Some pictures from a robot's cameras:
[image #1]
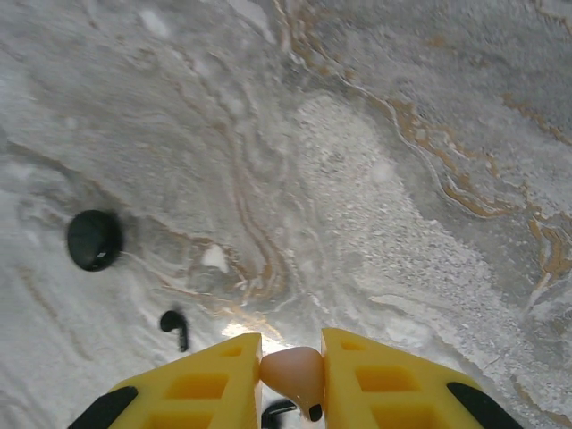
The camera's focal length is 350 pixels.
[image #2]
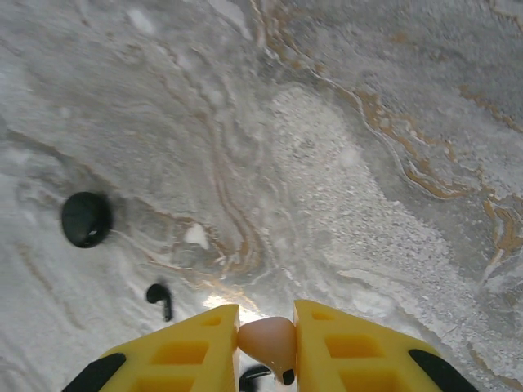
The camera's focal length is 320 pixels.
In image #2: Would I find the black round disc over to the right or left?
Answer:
Left.
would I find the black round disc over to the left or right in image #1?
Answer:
Left.
